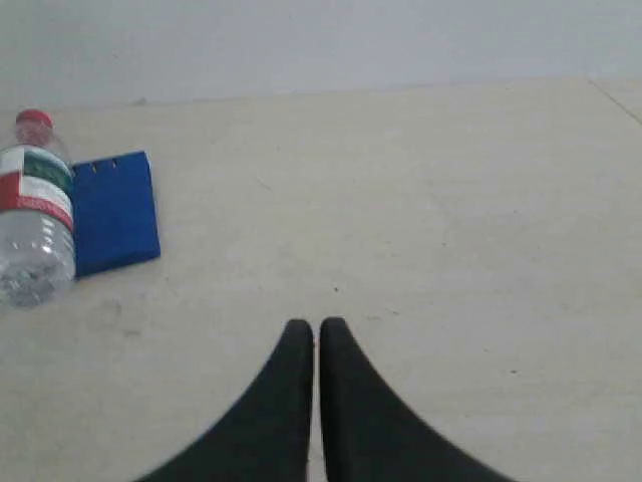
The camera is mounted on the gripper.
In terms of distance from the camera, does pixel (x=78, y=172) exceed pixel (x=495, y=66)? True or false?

false

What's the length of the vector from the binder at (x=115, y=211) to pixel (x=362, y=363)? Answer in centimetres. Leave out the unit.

40.1

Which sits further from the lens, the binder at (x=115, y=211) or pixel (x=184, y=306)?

binder at (x=115, y=211)

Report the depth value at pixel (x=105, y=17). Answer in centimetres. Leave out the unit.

59.8

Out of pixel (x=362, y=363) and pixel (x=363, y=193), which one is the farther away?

pixel (x=363, y=193)

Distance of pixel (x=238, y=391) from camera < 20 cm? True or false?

false

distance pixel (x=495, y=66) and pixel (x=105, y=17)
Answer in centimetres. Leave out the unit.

48.7

